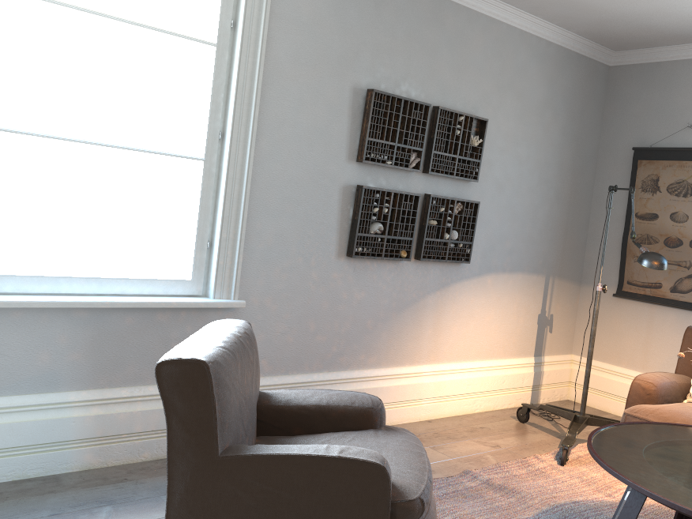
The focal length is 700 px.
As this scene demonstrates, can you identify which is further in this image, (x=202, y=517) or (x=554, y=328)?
(x=554, y=328)

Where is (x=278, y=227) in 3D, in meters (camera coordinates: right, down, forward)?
(-0.36, -0.17, 3.70)

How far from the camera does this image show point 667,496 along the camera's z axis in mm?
2314

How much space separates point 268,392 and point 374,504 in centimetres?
88

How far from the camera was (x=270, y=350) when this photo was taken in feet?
12.4

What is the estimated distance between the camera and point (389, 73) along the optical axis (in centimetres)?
404

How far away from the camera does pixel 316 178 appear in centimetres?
382

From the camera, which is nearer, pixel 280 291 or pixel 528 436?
pixel 280 291

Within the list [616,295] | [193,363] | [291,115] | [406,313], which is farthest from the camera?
[616,295]

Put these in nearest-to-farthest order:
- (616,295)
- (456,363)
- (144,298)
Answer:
1. (144,298)
2. (456,363)
3. (616,295)

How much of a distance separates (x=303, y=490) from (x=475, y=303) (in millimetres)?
2866

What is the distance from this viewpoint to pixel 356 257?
4.00 m

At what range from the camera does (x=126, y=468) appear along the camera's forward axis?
3.23 meters

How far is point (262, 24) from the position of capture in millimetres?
3439

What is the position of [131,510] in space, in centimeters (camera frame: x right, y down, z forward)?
(-86, 100, 283)

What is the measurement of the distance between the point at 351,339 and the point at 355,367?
0.59 feet

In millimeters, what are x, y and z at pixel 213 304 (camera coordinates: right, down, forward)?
(-649, 220, 3440)

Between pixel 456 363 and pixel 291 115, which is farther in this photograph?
pixel 456 363

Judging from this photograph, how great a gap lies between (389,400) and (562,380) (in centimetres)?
186

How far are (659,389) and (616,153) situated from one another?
2142 mm

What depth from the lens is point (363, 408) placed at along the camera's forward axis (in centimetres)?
279

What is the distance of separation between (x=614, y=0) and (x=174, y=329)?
3209 millimetres

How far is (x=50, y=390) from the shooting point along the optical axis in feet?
10.1
